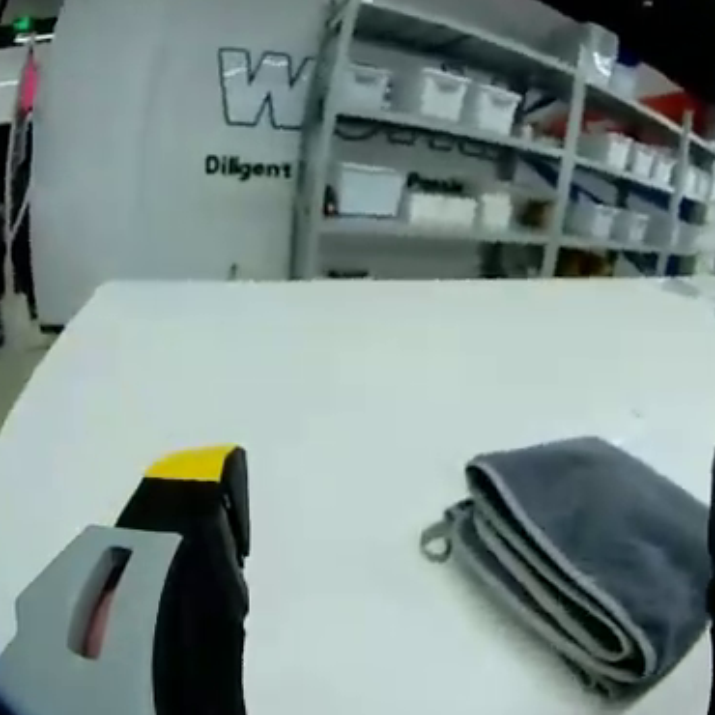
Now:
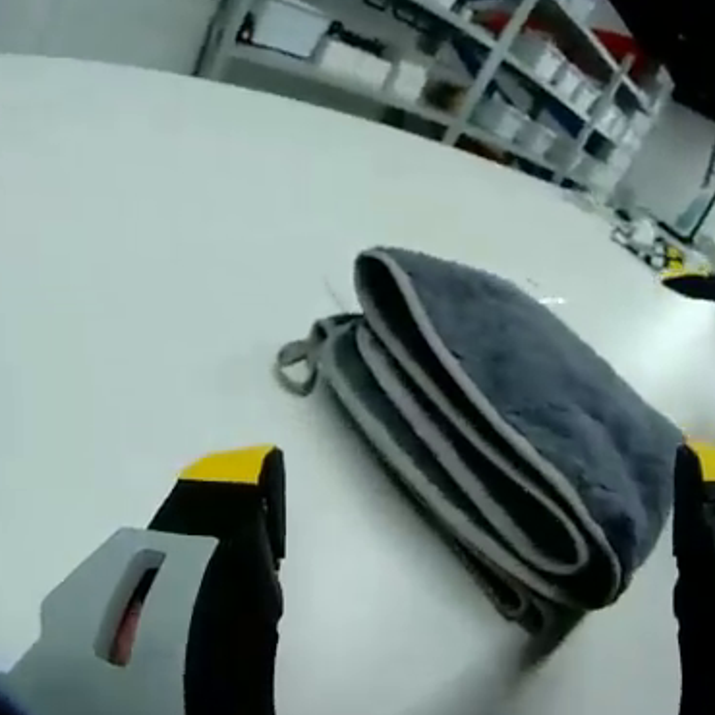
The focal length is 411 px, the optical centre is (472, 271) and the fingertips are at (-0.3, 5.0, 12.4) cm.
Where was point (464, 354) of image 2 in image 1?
[547, 524]
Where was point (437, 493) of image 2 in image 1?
[537, 619]
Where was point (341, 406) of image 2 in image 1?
[469, 569]
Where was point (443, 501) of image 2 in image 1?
[541, 623]
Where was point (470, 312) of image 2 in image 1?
[556, 487]
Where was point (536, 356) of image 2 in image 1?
[610, 506]
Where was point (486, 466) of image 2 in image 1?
[565, 599]
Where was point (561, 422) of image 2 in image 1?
[623, 557]
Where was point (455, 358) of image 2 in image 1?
[539, 529]
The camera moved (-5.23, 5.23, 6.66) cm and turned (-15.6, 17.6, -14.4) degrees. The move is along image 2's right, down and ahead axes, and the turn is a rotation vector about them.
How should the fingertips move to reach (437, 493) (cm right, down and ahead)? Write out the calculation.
In image 1: (537, 619)
Lens distortion: noticeable, but triangulation still works here
Corrected for the turn = (537, 619) rotated by (15.6, -17.6, 14.4) degrees = (346, 456)
Parallax in x = 346 − 437 = -91 px
Pixels from centre = 346 − 472 = -126 px
Depth = (focal length × move right − pixels from centre × move ahead) / parallax = (411 × (-5.23) − (-126) × 6.66) / (-91) = (-2149.53 − (-839.16)) / (-91) = -1310.37 / (-91) = 14.4 cm
Right of the camera ≈ -1.4 cm
Down from the camera ≈ 8.7 cm
Offset = (right, down, depth) − fingertips = (-1.4, 8.7, 14.4) − (-0.3, 5.0, 12.4) = (-1.1, 3.7, 2.0) cm
Would the fingertips close on that exact spot? no
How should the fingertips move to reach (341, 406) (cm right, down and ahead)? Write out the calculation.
In image 1: (469, 569)
Lens distortion: too large to triangulate
Estimated depth ≈ 18.8 cm
Right of the camera ≈ -6.5 cm
Down from the camera ≈ 6.7 cm
Offset = (right, down, depth) − fingertips = (-6.5, 6.7, 18.8) − (-0.3, 5.0, 12.4) = (-6.2, 1.7, 6.4) cm
Would the fingertips close on that exact spot? no
